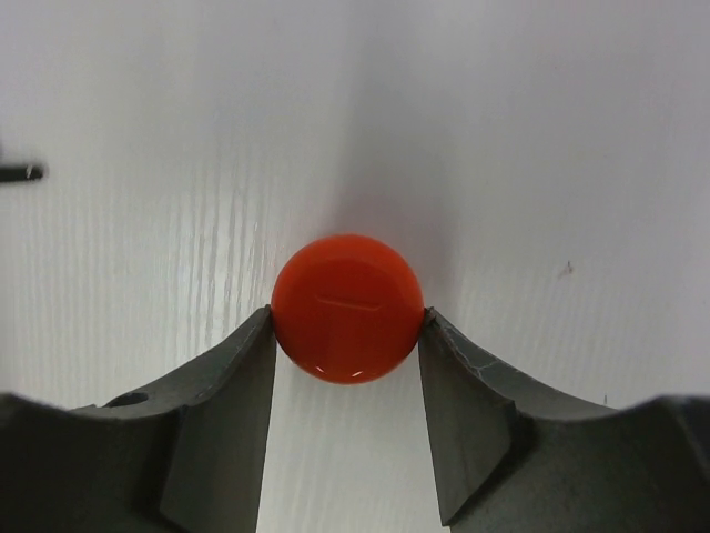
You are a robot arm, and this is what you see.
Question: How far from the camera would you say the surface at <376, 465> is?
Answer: Its depth is about 6.9 in.

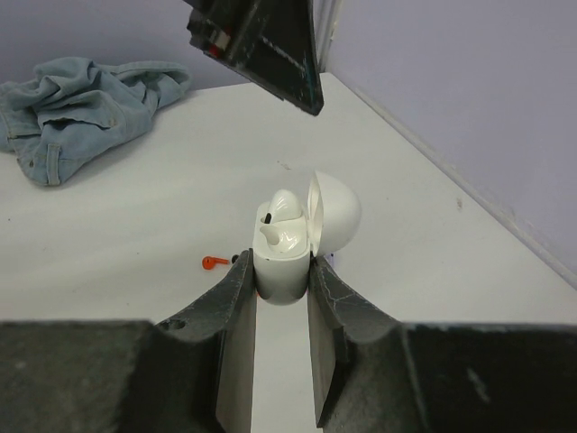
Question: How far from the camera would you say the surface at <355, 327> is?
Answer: Its depth is about 2.9 in.

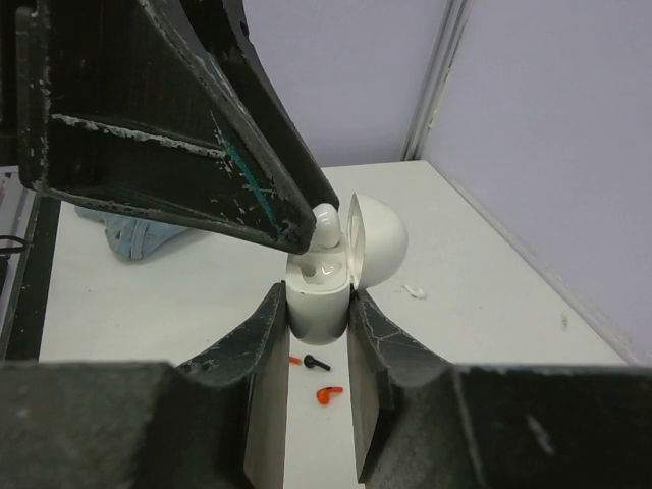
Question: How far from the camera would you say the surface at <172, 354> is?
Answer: Its depth is about 17.8 in.

